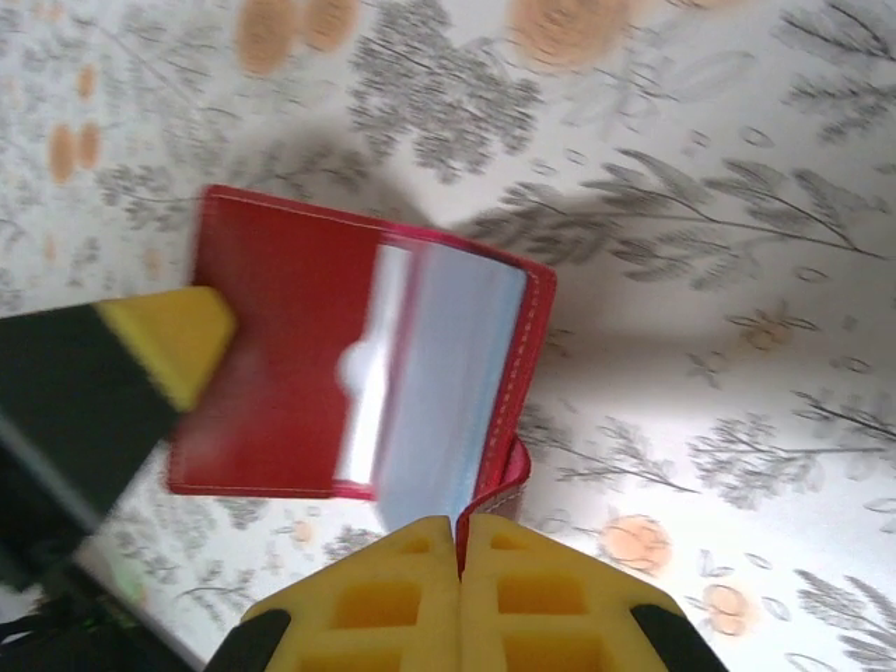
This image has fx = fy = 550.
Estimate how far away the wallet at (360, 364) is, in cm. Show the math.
True size ≈ 10.1 cm
Endpoints: (337, 496), (385, 222)
Apparent size = √((385 − 337)² + (496 − 222)²) = 278 px
Depth = focal length × true size / apparent size = 550 × 10.1 / 278 = 20.0 cm
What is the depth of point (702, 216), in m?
0.145
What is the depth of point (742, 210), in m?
0.139
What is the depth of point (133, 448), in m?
0.140
